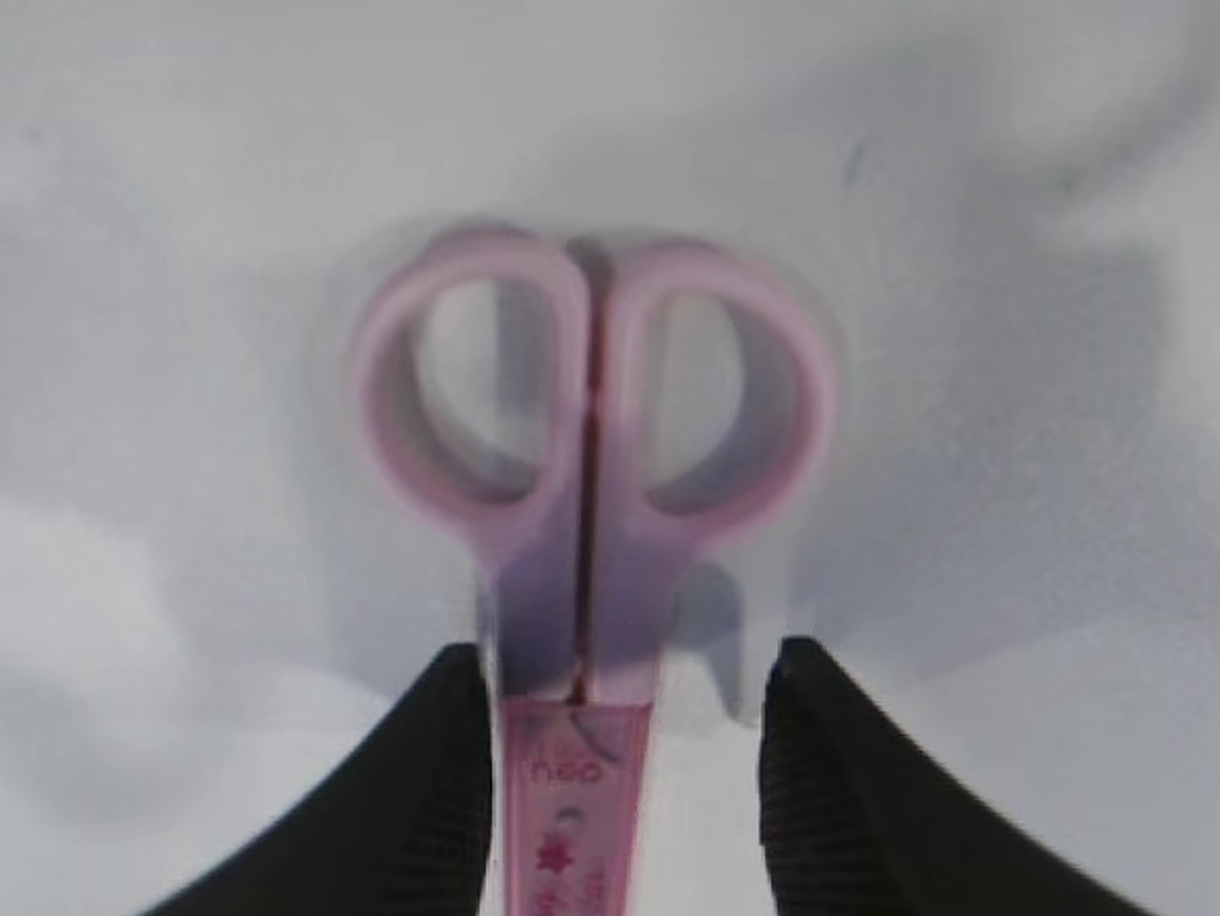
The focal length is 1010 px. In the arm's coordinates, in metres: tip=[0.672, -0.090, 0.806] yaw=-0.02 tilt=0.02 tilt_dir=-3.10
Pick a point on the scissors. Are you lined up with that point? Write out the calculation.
Scissors: pixel (586, 478)
Going straight down, the gripper lands at: (621, 663)
Error right in the picture ≈ -0.004 m
Error up in the picture ≈ 0.023 m
Picture right, in the arm's axes = (cos(yaw), sin(yaw)) = (cos(-0.02), sin(-0.02)) = (1.000, -0.020)
Picture up, in the arm's axes = (-sin(yaw), cos(yaw)) = (0.020, 1.000)
Move = error right × picture right + error up × picture up = -0.004 × (1.000, -0.020) + 0.023 × (0.020, 1.000) = (-0.004, 0.023) m
Target = tip + move = (0.672, -0.090) + (-0.004, 0.023) = (0.668, -0.067) m
Distance to move = √((-0.004)² + 0.023²) = 0.023 m
Lined up (within 0.02 m)? 0.023 ≥ 0.02, so no
